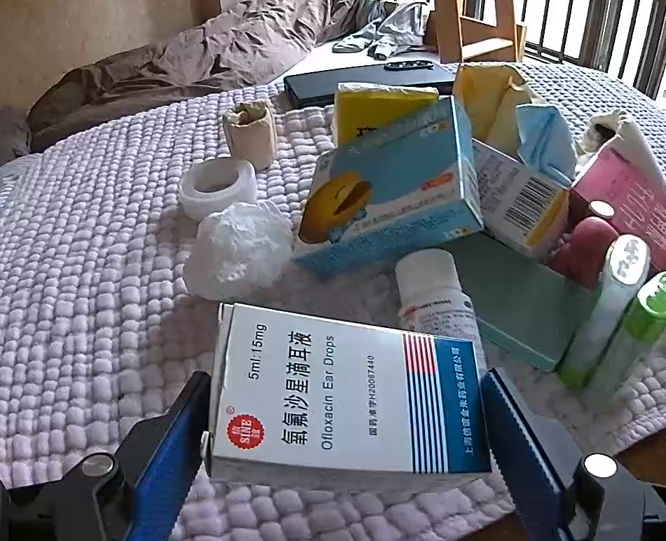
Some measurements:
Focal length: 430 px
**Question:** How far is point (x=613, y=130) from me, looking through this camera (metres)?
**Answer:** about 0.258 m

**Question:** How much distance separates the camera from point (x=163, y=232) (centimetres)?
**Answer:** about 24.3 cm

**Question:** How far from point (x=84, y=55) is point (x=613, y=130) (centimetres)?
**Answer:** about 221.6 cm

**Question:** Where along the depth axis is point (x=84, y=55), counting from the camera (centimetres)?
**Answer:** about 167.0 cm

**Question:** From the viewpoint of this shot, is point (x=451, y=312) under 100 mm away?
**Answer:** no

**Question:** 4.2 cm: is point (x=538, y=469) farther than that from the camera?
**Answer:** yes

